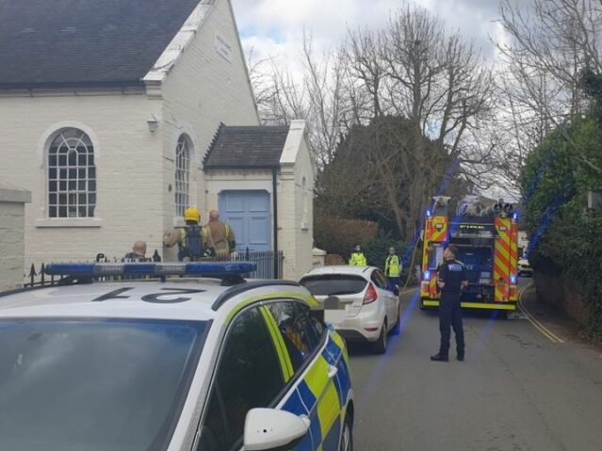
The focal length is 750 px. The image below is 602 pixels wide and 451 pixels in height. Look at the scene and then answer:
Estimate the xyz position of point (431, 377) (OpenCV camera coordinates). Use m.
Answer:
(1.81, 2.11, 10.40)

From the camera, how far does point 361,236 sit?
3491 centimetres

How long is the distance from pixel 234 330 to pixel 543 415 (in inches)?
219

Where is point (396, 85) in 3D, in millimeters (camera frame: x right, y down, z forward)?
(4439, -6548, 34923)

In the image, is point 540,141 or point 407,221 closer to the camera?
point 540,141

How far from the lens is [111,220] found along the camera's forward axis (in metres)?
16.8

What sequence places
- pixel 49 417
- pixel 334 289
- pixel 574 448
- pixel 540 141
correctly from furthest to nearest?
pixel 540 141
pixel 334 289
pixel 574 448
pixel 49 417

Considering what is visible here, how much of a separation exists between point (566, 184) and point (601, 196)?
6168mm

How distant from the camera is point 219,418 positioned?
10.1 feet

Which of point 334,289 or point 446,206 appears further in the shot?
point 446,206

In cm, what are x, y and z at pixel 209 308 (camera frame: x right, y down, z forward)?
(-43, 39, 351)

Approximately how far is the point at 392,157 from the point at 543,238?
1628 centimetres

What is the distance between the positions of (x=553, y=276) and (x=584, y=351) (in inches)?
352

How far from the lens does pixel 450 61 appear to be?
34.0m

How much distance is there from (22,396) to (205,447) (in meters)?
0.90

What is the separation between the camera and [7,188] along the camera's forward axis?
837 centimetres

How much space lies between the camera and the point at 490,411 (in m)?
8.21

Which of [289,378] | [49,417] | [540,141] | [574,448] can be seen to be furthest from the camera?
[540,141]

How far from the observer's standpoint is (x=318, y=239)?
32306mm

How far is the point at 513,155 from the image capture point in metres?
27.0

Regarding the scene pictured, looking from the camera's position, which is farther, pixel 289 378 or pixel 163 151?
pixel 163 151

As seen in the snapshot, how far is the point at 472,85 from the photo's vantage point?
111 ft

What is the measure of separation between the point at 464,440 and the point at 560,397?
2.53 meters
